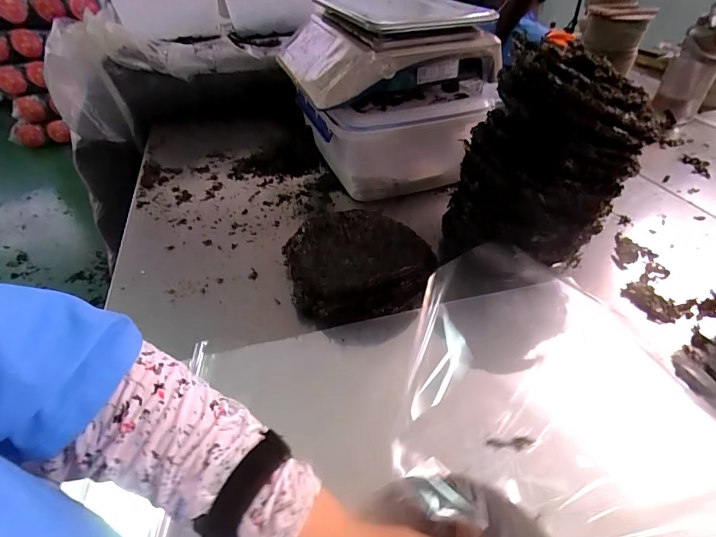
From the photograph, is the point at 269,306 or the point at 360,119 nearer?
the point at 269,306

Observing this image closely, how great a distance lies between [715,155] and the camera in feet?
2.867

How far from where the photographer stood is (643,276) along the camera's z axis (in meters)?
0.584

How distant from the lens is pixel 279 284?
0.586m

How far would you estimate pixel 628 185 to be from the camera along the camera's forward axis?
2.529ft

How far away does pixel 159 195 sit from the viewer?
795 mm

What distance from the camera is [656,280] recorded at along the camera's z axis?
1.889 ft

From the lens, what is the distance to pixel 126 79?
1.026m

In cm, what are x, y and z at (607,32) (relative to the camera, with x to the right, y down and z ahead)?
(68.2, -64.7, 106.1)

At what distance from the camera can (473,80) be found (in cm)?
73.3

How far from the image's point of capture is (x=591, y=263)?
1.970 feet

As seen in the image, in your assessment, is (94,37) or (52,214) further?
(52,214)

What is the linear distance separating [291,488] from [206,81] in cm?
112.3

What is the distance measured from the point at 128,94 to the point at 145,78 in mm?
71

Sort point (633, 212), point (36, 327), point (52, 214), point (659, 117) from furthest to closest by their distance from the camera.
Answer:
1. point (52, 214)
2. point (659, 117)
3. point (633, 212)
4. point (36, 327)

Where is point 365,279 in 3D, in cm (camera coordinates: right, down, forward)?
(0.9, 1.4, 49.4)

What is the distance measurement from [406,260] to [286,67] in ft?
1.763

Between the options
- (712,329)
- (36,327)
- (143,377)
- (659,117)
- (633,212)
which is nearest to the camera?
(36,327)

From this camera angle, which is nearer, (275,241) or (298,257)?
(298,257)

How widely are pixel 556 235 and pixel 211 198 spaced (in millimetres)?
629

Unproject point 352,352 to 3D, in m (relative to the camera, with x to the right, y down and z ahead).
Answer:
(-0.007, 0.106, 0.490)

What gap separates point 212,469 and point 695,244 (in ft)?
2.560

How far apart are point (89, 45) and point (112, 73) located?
0.808 ft
